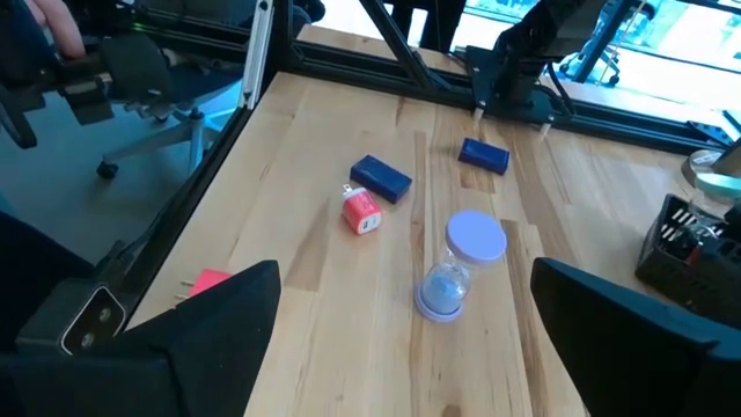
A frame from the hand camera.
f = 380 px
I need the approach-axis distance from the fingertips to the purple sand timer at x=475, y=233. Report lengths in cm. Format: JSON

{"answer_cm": 15.1}

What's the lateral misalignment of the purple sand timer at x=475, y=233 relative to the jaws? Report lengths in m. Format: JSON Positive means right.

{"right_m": 0.059}

